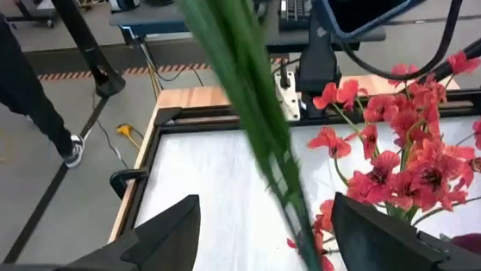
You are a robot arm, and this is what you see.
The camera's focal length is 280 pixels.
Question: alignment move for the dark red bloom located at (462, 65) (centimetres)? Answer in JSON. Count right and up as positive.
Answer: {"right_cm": 20.4, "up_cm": 4.8}

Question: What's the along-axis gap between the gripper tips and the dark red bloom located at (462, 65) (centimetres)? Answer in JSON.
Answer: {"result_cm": 18.9}

